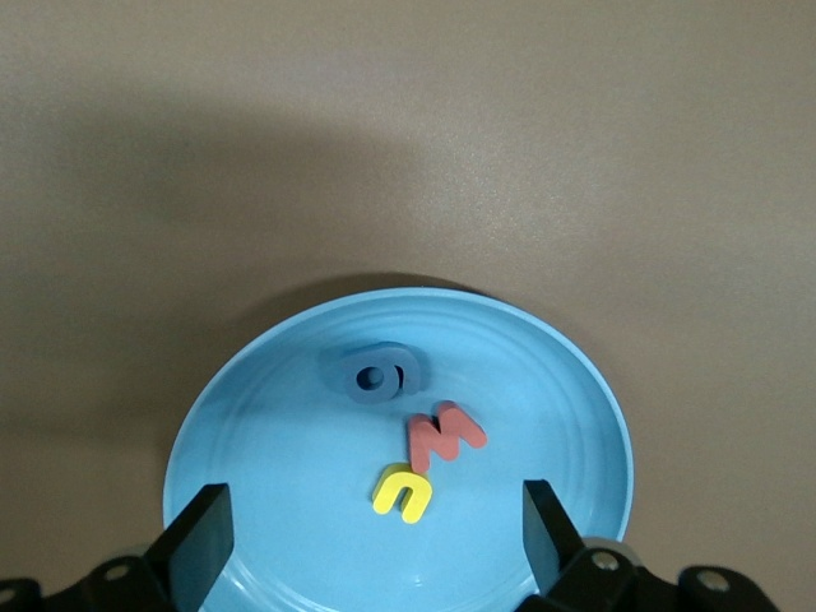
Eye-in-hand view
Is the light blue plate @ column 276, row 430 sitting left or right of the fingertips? left
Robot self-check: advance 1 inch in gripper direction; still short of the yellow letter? yes
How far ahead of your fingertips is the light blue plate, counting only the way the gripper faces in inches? ~1.9 inches
